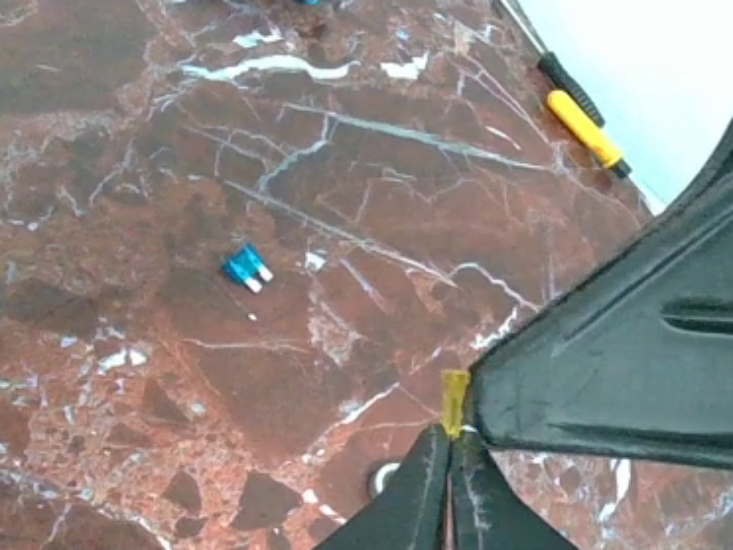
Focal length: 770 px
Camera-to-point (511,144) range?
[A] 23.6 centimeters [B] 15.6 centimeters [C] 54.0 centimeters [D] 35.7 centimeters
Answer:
C
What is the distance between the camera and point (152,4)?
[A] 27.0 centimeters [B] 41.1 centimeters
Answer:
B
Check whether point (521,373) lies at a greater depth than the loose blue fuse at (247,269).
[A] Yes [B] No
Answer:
B
